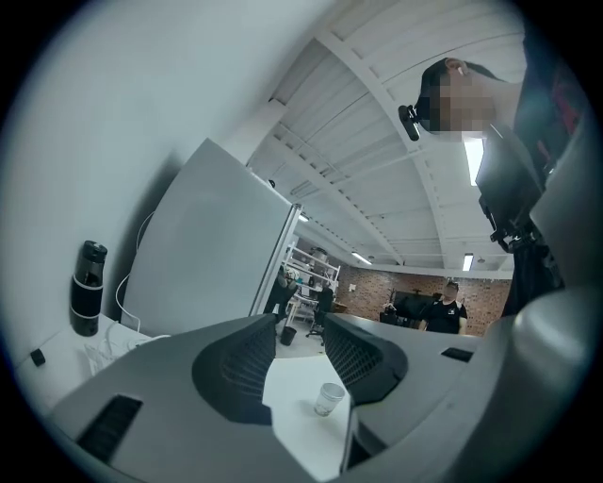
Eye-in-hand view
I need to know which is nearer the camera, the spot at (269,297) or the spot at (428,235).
spot at (269,297)

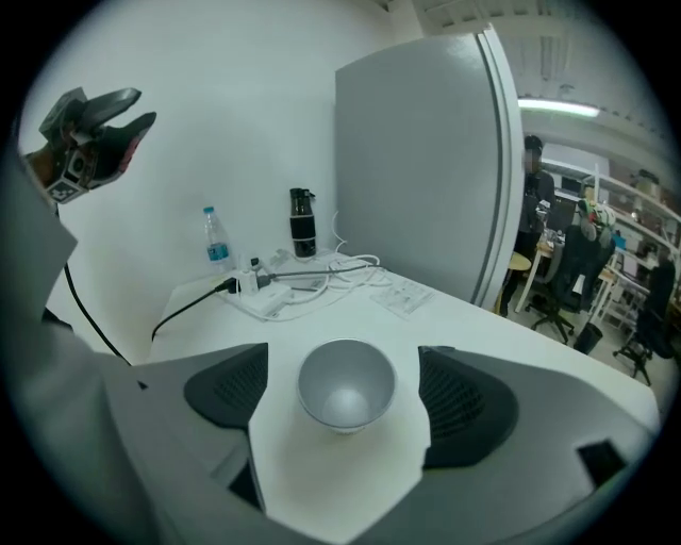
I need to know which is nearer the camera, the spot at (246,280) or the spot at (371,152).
spot at (246,280)

